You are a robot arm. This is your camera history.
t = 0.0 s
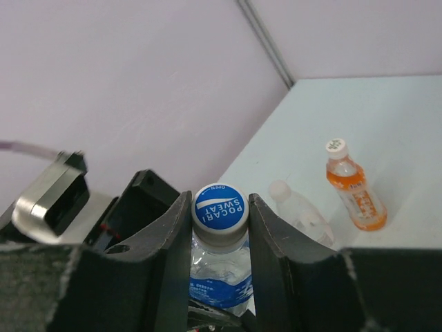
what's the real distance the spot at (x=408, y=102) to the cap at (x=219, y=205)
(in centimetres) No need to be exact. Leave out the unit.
70

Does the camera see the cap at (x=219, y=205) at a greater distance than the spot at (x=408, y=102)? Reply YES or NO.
NO

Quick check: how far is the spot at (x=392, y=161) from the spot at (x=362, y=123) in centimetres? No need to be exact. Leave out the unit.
15

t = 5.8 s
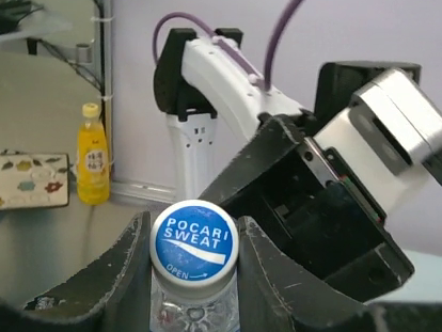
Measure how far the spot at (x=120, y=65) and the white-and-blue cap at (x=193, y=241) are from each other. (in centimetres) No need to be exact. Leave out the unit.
78

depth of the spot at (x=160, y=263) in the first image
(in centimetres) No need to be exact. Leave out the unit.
7

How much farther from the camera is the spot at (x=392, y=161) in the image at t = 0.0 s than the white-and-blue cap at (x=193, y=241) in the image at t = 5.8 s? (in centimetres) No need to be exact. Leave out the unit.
46

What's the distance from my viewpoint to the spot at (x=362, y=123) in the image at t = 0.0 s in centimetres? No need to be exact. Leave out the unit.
69

